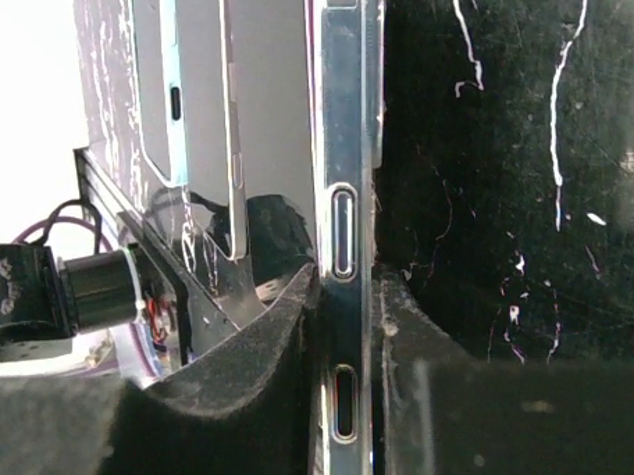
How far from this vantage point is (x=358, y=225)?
4.60 inches

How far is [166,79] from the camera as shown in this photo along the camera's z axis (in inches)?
13.20

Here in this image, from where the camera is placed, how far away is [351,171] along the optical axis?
0.114 meters

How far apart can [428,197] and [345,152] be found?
0.061m

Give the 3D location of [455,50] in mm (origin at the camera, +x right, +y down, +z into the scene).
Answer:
(35, -47, 147)

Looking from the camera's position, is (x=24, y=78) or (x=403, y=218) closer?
(x=403, y=218)

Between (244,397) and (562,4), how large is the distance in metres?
0.099

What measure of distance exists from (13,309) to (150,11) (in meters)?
0.237

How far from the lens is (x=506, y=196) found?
141 millimetres

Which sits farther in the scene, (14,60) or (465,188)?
(14,60)

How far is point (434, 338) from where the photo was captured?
0.313 ft

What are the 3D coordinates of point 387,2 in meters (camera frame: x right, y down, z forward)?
(0.020, -0.067, 0.168)

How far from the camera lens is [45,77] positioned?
0.725m

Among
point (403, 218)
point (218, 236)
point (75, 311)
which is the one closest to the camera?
point (403, 218)

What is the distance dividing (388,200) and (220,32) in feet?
0.400

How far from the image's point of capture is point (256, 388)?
0.244 ft

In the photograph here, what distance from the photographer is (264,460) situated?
67 millimetres

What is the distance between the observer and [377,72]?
11.2 centimetres

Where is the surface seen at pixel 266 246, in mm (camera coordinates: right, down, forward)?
(-21, 4, 266)

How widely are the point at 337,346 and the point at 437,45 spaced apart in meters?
0.082

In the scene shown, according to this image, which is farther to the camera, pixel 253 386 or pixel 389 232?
pixel 389 232

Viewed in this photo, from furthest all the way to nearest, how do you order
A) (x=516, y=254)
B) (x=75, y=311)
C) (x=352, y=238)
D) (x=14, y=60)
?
(x=14, y=60), (x=75, y=311), (x=516, y=254), (x=352, y=238)

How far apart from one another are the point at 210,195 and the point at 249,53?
104 millimetres
